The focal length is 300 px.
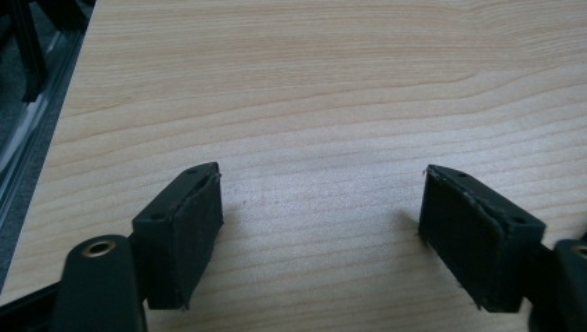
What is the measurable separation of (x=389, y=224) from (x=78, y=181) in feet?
0.382

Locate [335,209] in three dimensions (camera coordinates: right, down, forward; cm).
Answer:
(1.5, 1.6, 10.8)

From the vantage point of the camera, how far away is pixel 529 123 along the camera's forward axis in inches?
5.04

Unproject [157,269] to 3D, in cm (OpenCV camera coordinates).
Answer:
(-2.9, 2.2, 6.4)

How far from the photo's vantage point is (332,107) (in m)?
0.132

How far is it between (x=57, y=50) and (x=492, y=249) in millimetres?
1366

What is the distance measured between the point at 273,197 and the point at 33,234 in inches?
3.27

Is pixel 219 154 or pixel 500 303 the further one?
pixel 219 154

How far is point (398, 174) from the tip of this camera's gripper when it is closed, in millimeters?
31

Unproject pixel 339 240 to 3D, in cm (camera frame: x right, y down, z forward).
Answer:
(1.6, 2.5, 10.3)

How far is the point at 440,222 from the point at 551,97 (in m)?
0.105

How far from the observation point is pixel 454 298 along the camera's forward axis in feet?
0.308

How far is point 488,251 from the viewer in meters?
0.066

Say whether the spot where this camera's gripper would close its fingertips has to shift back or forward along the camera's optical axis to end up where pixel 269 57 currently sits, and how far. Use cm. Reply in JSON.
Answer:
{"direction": "forward", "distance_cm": 3.3}

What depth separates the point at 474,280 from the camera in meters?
0.070

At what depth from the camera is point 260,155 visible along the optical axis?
0.119 metres

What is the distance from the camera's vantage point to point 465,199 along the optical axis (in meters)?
0.072

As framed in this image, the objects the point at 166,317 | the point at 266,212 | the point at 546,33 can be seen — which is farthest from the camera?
the point at 546,33

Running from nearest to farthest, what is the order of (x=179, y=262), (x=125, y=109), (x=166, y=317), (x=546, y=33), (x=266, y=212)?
1. (x=179, y=262)
2. (x=166, y=317)
3. (x=266, y=212)
4. (x=125, y=109)
5. (x=546, y=33)

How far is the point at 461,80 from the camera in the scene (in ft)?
0.460

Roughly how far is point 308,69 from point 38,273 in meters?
0.129

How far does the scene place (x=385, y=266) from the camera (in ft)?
0.324

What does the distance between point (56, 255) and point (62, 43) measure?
4.246ft

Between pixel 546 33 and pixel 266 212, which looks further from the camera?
pixel 546 33

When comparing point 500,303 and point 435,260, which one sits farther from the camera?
point 435,260

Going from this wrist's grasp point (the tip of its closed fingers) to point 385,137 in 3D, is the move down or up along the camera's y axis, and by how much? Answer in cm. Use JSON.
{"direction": "up", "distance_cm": 1.9}

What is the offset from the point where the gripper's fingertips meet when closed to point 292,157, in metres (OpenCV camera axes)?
(-0.010, -0.011, 0.005)
